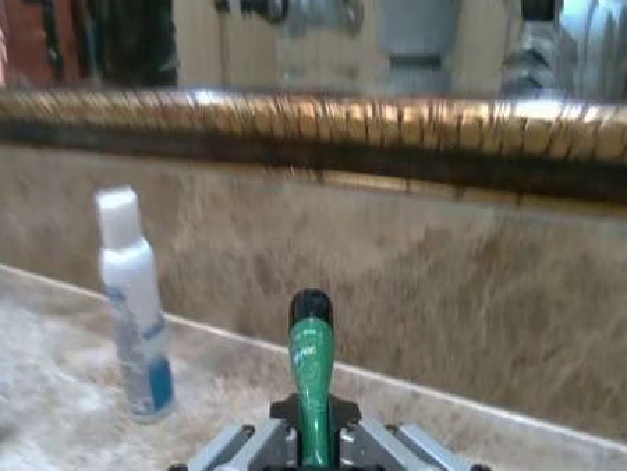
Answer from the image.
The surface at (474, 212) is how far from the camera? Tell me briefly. The surface at (474, 212) has a depth from the camera of 0.332 meters.
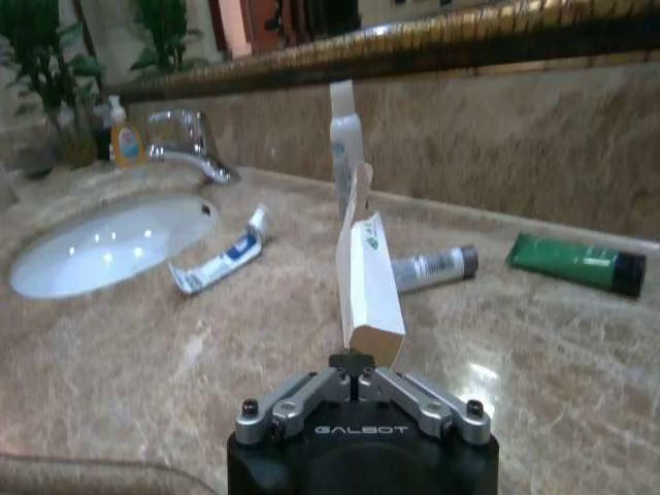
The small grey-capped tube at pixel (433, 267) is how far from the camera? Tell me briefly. The small grey-capped tube at pixel (433, 267) has a depth from the camera of 0.324 meters.
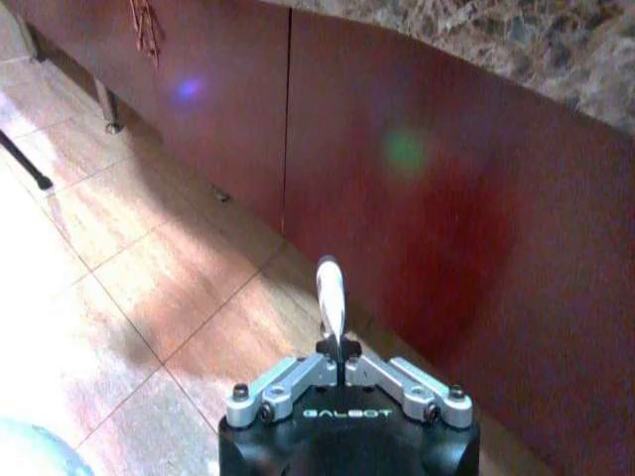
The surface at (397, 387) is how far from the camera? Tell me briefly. The surface at (397, 387) has a depth from the camera of 0.131 meters.
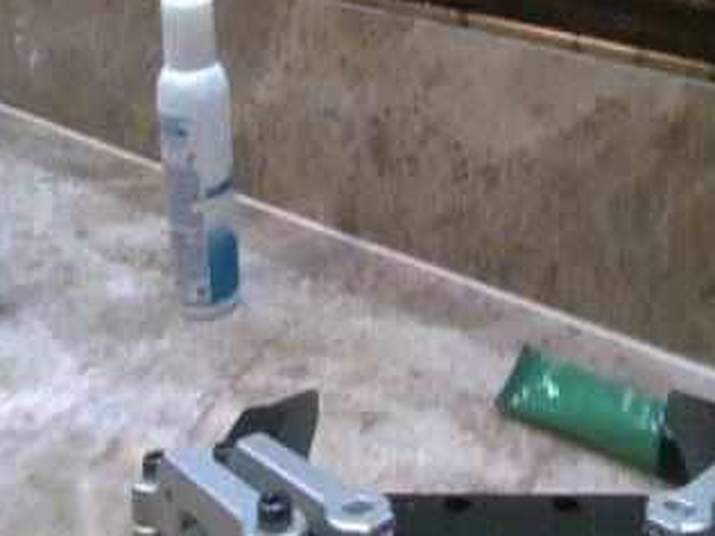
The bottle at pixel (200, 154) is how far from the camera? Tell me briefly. The bottle at pixel (200, 154) has a depth from the camera of 0.417 meters.
